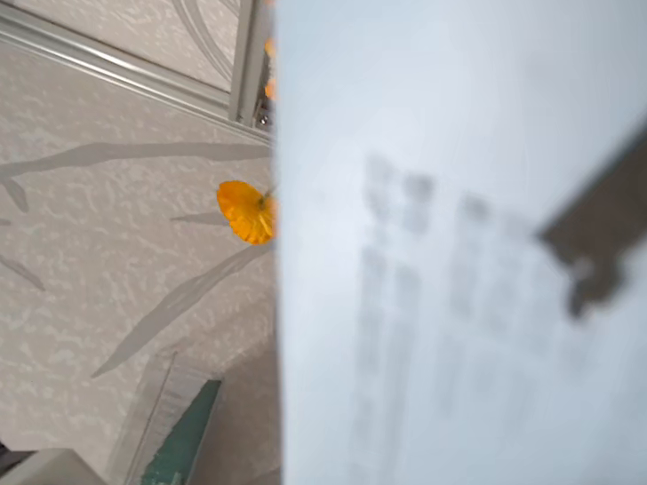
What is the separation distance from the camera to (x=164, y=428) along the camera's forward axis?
646mm

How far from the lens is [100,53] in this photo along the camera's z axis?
794 mm

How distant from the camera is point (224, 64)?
0.756m

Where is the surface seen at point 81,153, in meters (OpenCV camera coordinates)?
(-0.276, -0.099, 0.792)

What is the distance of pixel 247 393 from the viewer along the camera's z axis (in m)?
0.756

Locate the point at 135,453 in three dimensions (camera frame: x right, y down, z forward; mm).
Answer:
(-190, 209, 691)

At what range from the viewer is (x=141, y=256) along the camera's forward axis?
0.775 m

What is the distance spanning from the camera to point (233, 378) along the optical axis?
757mm

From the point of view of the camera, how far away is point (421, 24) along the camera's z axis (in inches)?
1.76

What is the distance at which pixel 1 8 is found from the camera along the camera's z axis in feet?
2.578

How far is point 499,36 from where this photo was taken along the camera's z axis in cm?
4.2

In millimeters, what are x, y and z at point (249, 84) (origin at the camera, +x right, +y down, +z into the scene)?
(-77, -167, 713)
